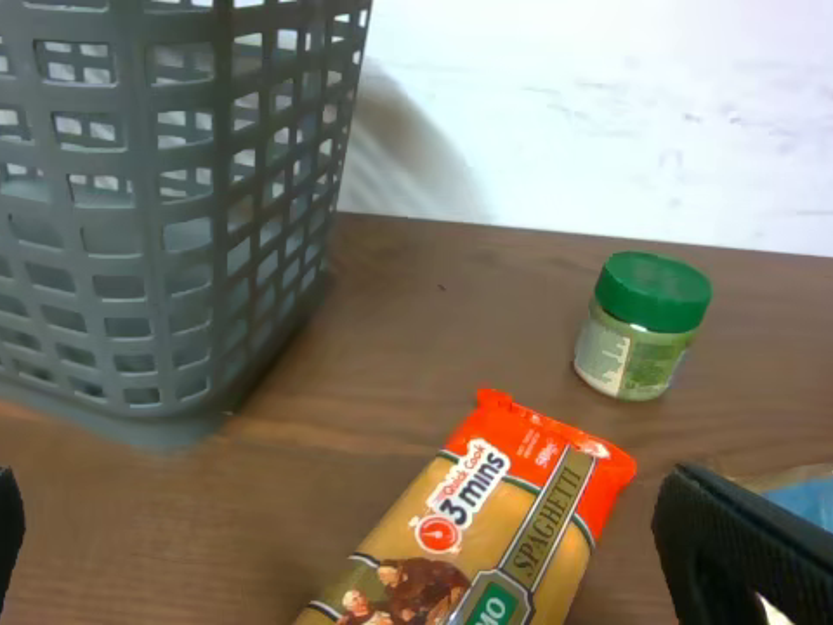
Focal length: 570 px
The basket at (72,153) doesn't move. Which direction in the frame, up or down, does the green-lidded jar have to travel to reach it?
up

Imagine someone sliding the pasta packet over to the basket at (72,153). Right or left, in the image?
left

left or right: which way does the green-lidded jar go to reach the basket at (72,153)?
left

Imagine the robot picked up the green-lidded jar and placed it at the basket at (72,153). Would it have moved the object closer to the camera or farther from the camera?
closer

